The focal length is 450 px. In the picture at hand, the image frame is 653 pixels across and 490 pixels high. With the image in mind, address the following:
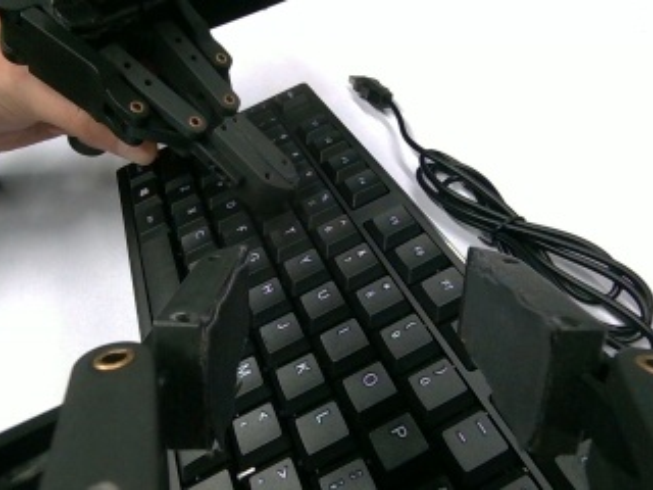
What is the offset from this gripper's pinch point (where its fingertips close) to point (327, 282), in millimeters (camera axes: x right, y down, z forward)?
(-5, 8, 60)

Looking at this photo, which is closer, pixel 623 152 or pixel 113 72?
pixel 113 72

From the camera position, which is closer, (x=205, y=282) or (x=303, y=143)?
(x=205, y=282)

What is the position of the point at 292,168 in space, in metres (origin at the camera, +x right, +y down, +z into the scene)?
(-0.015, -0.034, 0.195)

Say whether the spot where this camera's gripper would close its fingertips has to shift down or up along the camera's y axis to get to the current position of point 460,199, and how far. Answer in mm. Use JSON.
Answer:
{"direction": "up", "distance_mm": 27}

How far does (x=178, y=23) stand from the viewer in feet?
0.656

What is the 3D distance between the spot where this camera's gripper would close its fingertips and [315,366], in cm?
5.3

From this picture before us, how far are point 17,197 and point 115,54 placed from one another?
178 mm

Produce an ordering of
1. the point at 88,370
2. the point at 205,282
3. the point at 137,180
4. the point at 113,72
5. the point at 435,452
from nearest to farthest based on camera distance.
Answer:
the point at 88,370, the point at 205,282, the point at 435,452, the point at 113,72, the point at 137,180

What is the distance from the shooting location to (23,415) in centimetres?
18.4

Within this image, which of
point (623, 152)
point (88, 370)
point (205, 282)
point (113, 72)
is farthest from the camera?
point (623, 152)

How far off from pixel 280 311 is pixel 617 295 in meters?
0.123

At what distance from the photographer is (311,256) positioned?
0.598 feet

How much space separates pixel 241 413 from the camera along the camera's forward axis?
0.487ft

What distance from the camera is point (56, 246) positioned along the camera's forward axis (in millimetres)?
251

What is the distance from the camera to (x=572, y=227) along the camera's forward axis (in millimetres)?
193

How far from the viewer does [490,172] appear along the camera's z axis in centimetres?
22.3

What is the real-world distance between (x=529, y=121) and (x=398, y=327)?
0.155 m

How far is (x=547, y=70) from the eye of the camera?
267 mm

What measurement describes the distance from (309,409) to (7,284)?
19.8 cm

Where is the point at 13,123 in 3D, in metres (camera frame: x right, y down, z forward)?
(-0.147, -0.057, 0.201)

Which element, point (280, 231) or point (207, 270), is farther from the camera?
point (280, 231)

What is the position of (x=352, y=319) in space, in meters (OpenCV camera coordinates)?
(0.009, 0.027, 0.162)

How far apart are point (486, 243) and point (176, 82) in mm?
156

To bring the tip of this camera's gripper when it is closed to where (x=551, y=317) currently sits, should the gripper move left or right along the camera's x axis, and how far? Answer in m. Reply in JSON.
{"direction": "right", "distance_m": 0.030}

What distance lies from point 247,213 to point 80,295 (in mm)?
98

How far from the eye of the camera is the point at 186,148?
18.8 centimetres
